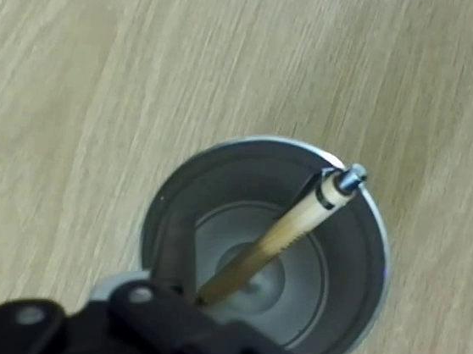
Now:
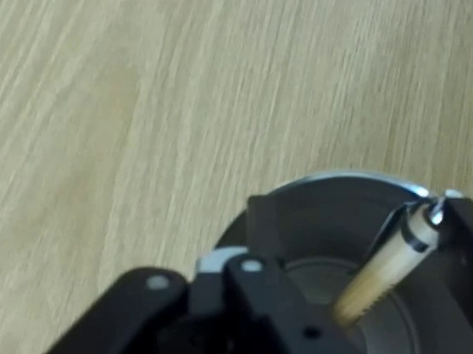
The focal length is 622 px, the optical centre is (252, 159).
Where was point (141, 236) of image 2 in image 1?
[105, 165]
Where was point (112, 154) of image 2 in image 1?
[86, 88]
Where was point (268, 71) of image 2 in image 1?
[234, 30]
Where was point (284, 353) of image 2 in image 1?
on the gripper
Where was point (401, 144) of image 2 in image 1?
[342, 110]
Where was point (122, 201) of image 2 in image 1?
[91, 131]
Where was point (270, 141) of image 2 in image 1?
[228, 94]
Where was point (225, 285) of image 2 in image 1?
on the gripper
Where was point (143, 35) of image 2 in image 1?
out of view
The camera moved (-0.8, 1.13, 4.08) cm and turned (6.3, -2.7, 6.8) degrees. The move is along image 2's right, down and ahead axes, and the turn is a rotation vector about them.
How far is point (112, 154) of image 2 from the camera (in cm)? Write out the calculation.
In image 1: (86, 88)
Lens distortion: small
With the camera's turn undone = (86, 88) rotated by (-6.3, 2.7, -6.8) degrees = (115, 175)
Shift in y = 175 - 154 = 21 px
Pixels from centre = 175 - 159 = 16 px
Depth = (focal length * move down - pixels from centre * move ahead) / shift = (622 * 1.13 - 16 * 4.08) / 21 = (702.86 - 65.28) / 21 = 637.58 / 21 = 30.4 cm
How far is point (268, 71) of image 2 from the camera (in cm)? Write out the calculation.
In image 1: (234, 30)
Lens distortion: small
With the camera's turn undone = (234, 30) rotated by (-6.3, 2.7, -6.8) degrees = (252, 101)
Shift in y = 101 - 71 = 30 px
Pixels from centre = 101 - 159 = -58 px
Depth = (focal length * move down - pixels from centre * move ahead) / shift = (622 * 1.13 - (-58) * 4.08) / 30 = (702.86 - (-236.64)) / 30 = 939.5 / 30 = 31.3 cm
